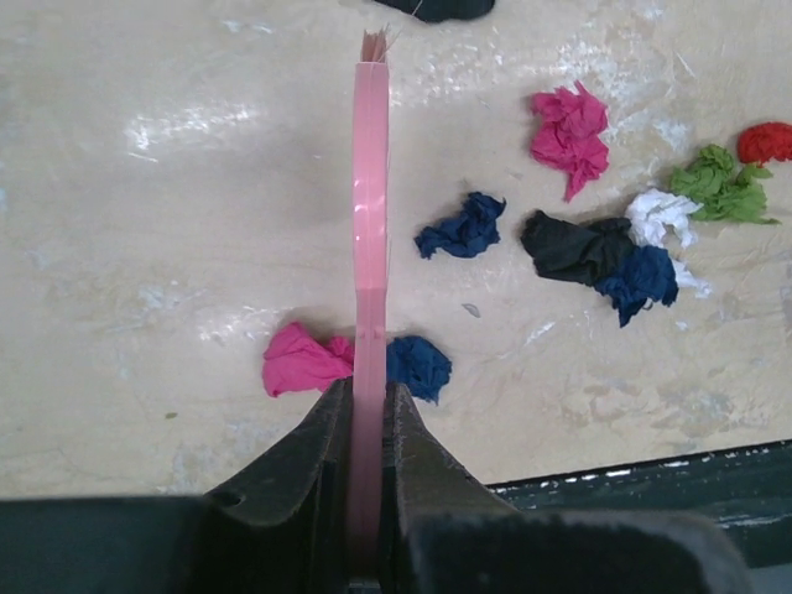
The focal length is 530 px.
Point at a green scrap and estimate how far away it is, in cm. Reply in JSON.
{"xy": [728, 194], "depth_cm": 32.9}
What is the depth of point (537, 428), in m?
0.388
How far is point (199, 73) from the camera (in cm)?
30.0
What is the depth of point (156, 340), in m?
0.347
